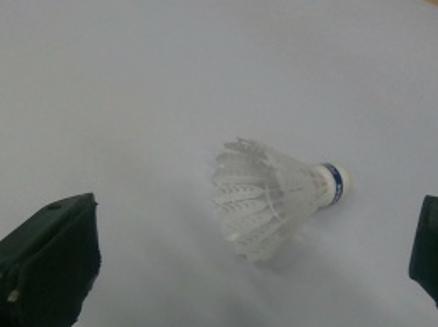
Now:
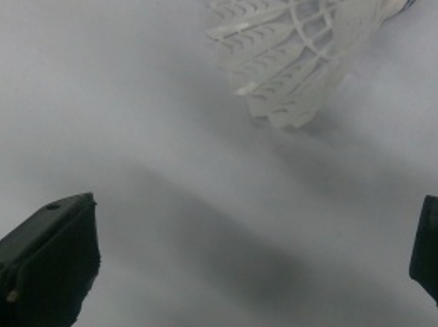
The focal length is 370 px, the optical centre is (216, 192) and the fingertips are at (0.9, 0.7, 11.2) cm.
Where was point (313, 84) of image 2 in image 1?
[277, 238]
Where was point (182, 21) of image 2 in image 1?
[198, 190]
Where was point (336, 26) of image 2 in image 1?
[287, 203]
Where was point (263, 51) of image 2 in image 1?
[247, 215]
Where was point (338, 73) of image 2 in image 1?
[294, 235]
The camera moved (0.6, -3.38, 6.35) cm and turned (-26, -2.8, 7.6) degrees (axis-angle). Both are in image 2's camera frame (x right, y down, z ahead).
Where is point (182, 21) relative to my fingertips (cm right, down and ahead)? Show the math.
In image 1: (198, 190)
Lens distortion: small
Without the rotation = (198, 190) rotated by (26, 2.8, -7.6) degrees = (203, 11)
Parallax in x = 203 − 182 = 21 px
Pixels from centre = 203 − 216 = -13 px
Depth = (focal length × move right − pixels from centre × move ahead) / parallax = (370 × 0.6 − (-13) × 6.35) / 21 = (222 − (-82.55)) / 21 = 304.55 / 21 = 14.5 cm
Right of the camera = (x − centre x) × depth / focal length = (182 − 216) × 14.5 / 370 = -1.3 cm
Down from the camera = (y − centre y) × depth / focal length = (21 − 192) × 14.5 / 370 = -6.7 cm
Offset = (right, down, depth) − fingertips = (-1.3, -6.7, 14.5) − (0.9, 0.7, 11.2) = (-2.2, -7.4, 3.3) cm
Is that point where the fingertips would close? no
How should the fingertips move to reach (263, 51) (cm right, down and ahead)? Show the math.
In image 1: (247, 215)
Lens distortion: small
Without the rotation = (247, 215) rotated by (26, 2.8, -7.6) degrees = (260, 33)
Parallax in y = 33 − 51 = -18 px
Pixels from centre = 33 − 192 = -159 px
Depth = (focal length × move down − pixels from centre × move ahead) / parallax = (370 × (-3.38) − (-159) × 6.35) / (-18) = (-1250.6 − (-1009.65)) / (-18) = -240.95 / (-18) = 13.4 cm
Right of the camera = (x − centre x) × depth / focal length = (263 − 216) × 13.4 / 370 = 1.7 cm
Down from the camera = (y − centre y) × depth / focal length = (51 − 192) × 13.4 / 370 = -5.1 cm
Offset = (right, down, depth) − fingertips = (1.7, -5.1, 13.4) − (0.9, 0.7, 11.2) = (0.8, -5.8, 2.2) cm
Is that point where the fingertips would close? no
